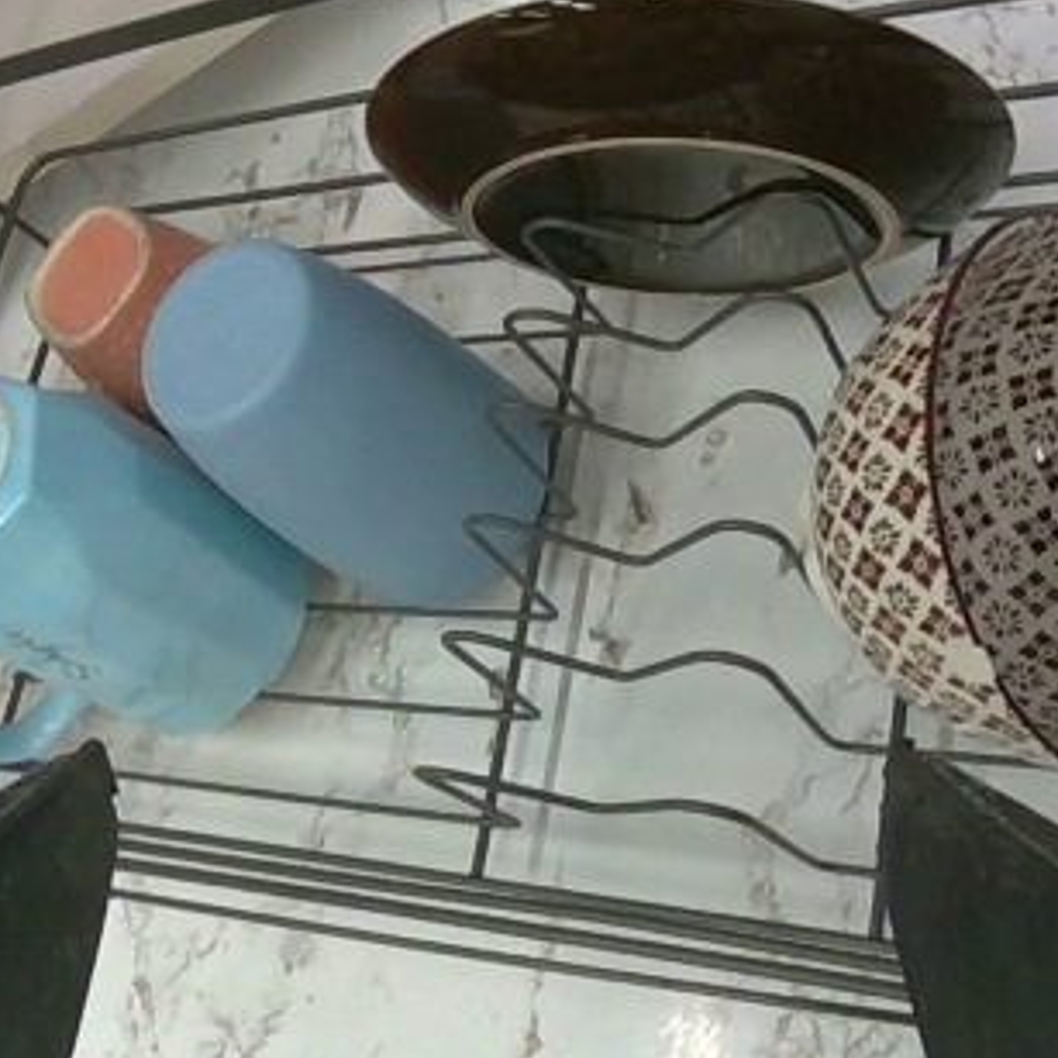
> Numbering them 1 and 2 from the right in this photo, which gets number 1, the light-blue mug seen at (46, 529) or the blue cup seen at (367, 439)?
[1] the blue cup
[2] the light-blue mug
[1] the blue cup
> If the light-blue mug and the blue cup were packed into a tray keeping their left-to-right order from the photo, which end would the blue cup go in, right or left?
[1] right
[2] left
[1] right
